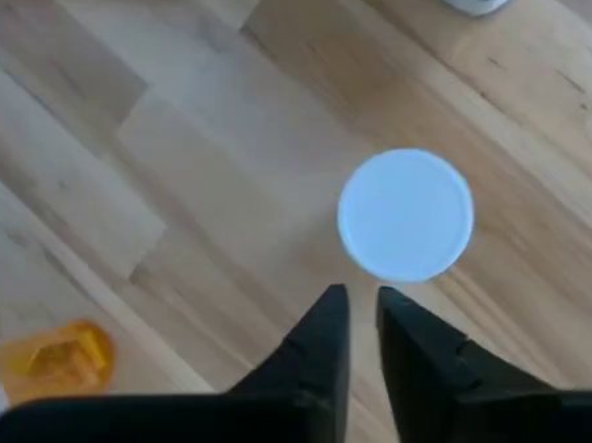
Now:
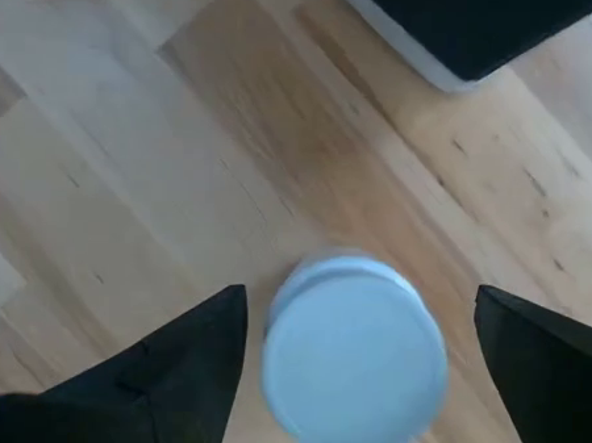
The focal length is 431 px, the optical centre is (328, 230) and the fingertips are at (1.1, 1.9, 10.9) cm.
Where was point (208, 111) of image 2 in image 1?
[283, 72]
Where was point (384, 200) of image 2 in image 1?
[435, 119]
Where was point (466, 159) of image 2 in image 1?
[503, 72]
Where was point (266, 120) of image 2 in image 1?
[329, 71]
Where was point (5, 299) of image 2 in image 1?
[155, 240]
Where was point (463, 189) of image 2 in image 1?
[504, 98]
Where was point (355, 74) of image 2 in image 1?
[397, 18]
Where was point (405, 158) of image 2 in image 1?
[448, 81]
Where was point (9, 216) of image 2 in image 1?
[151, 179]
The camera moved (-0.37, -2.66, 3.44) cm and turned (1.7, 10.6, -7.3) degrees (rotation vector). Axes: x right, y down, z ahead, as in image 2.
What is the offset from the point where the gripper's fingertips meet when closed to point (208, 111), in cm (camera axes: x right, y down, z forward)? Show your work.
Match in image 1: (283, 72)
Lens distortion: small
With the camera's turn undone = (283, 72) rotated by (-1.7, -10.6, 7.3) degrees = (222, 72)
Parallax in y = 72 - 111 = -39 px
Pixels from centre = 72 - 230 = -158 px
Depth = (focal length · move down - pixels from centre · move ahead) / parallax = (431 · (-2.66) - (-158) · 3.44) / (-39) = (-1146.46 - (-543.52)) / (-39) = -602.94 / (-39) = 15.5 cm
Right of the camera = (x - centre x) · depth / focal length = (208 - 328) · 15.5 / 431 = -4.3 cm
Down from the camera = (y - centre y) · depth / focal length = (111 - 230) · 15.5 / 431 = -4.3 cm
Offset = (right, down, depth) - fingertips = (-4.3, -4.3, 15.5) - (1.1, 1.9, 10.9) = (-5.4, -6.2, 4.6) cm
Between the fingers? no
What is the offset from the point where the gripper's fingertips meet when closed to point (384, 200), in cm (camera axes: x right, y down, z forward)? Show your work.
Match in image 1: (435, 119)
Lens distortion: small
With the camera's turn undone = (435, 119) rotated by (-1.7, -10.6, 7.3) degrees = (365, 145)
Parallax in y = 145 - 200 = -55 px
Pixels from centre = 145 - 230 = -85 px
Depth = (focal length · move down - pixels from centre · move ahead) / parallax = (431 · (-2.66) - (-85) · 3.44) / (-55) = (-1146.46 - (-292.4)) / (-55) = -854.06 / (-55) = 15.5 cm
Right of the camera = (x - centre x) · depth / focal length = (384 - 328) · 15.5 / 431 = 2.0 cm
Down from the camera = (y - centre y) · depth / focal length = (200 - 230) · 15.5 / 431 = -1.1 cm
Offset = (right, down, depth) - fingertips = (2.0, -1.1, 15.5) - (1.1, 1.9, 10.9) = (0.9, -3.0, 4.6) cm
Between the fingers? no
